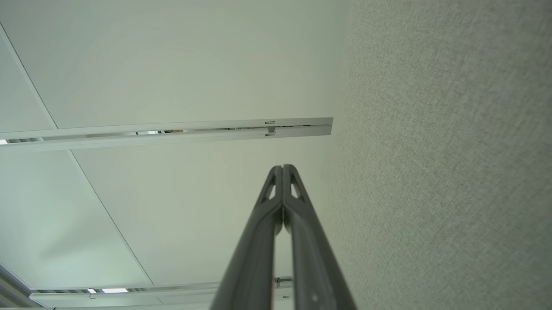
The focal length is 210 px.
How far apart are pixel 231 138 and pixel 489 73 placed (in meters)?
0.75

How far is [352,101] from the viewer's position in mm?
312

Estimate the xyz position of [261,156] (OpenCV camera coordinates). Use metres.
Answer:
(-0.052, 0.005, 0.856)

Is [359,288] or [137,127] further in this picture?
[137,127]

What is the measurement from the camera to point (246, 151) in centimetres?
83.9

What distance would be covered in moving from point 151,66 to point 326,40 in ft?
1.82

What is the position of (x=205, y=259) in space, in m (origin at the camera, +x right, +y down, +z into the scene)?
(-0.384, 0.576, 1.170)

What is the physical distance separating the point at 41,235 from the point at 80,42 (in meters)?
1.00

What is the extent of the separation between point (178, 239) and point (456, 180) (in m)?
1.18

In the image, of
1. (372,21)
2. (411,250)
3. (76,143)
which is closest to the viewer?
(411,250)

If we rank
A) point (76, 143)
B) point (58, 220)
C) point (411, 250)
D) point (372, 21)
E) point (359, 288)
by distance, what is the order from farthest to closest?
1. point (58, 220)
2. point (76, 143)
3. point (359, 288)
4. point (372, 21)
5. point (411, 250)

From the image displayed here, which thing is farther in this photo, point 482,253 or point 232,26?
point 232,26

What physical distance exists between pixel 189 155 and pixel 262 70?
42.6cm

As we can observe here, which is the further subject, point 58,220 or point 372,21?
point 58,220

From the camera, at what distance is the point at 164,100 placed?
2.360 ft

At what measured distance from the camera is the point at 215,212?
99.5 centimetres

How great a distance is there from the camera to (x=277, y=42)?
0.64m

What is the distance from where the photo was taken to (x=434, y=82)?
0.16 m

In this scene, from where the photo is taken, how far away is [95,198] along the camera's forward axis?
2.929 ft

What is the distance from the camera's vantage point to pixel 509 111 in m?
0.11

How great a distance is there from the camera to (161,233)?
104.3 centimetres

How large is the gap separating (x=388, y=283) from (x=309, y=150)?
646 mm

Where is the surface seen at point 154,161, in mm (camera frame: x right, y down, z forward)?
(-474, 24, 832)
